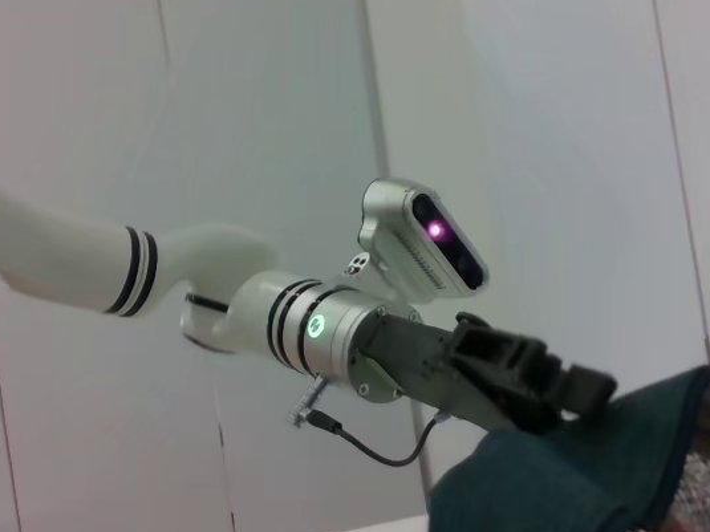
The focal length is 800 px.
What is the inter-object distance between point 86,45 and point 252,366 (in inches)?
26.94

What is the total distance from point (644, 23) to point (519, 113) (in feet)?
0.869

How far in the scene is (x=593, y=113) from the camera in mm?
848

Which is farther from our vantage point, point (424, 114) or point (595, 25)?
point (424, 114)

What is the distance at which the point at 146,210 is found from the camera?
60.33 inches

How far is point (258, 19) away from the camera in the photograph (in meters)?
1.576

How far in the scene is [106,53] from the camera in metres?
1.535

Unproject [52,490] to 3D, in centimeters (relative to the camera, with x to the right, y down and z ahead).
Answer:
(-55.1, 40.9, 147.9)

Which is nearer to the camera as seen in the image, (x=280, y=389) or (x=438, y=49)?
(x=438, y=49)

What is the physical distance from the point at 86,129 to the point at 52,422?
1.798 ft

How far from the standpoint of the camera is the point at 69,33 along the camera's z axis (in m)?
1.526

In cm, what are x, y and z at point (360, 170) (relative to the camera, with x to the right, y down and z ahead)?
(1.1, -19.0, 159.2)

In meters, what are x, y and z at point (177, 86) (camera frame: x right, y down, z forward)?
(-0.341, -0.344, 1.551)

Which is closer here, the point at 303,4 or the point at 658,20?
the point at 658,20

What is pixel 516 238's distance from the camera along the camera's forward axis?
1063 mm

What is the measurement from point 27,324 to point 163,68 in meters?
0.543

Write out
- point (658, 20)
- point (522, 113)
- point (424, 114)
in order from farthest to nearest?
point (424, 114) > point (522, 113) > point (658, 20)

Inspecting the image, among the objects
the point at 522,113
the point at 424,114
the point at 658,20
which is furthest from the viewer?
the point at 424,114

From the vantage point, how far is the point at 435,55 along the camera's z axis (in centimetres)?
124.6

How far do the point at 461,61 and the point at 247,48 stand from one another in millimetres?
567

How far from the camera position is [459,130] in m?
1.194

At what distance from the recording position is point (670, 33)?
0.718m

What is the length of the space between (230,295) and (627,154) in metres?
0.446
